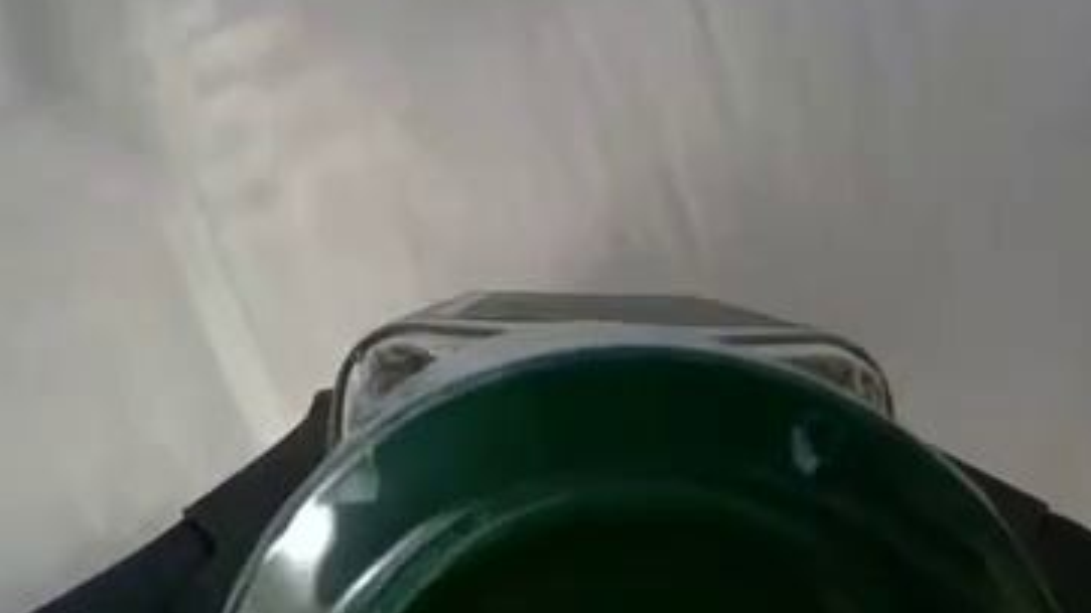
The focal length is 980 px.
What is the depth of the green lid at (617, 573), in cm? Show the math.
Physical size ~ 4.8 cm
Opposite edges: (246, 573), (1032, 573)
Size in pixels = 1032 - 246 = 786 px
Distance = focal length * physical size / size in pixels = 980 * 4.8 / 786 = 6.0 cm
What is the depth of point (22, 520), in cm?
22.0
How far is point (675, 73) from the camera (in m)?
0.206
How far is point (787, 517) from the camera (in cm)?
5.9
